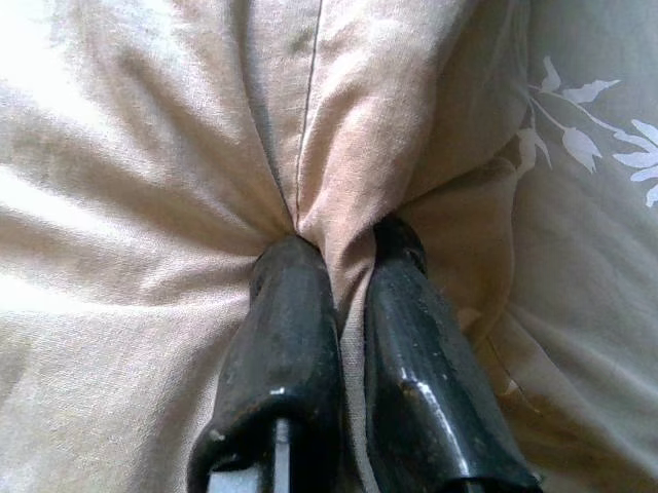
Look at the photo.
- What's the camera's distance to pixel [71, 396]?
A) 0.7 inches B) 1.5 inches C) 3.3 inches
- C) 3.3 inches
- Say the depth of pixel [299, 112].
A) 1.9 inches B) 3.3 inches
- B) 3.3 inches
- Pixel [239, 143] is how far from pixel [28, 135]?
A) 2.1 inches B) 1.3 inches C) 3.4 inches
- A) 2.1 inches
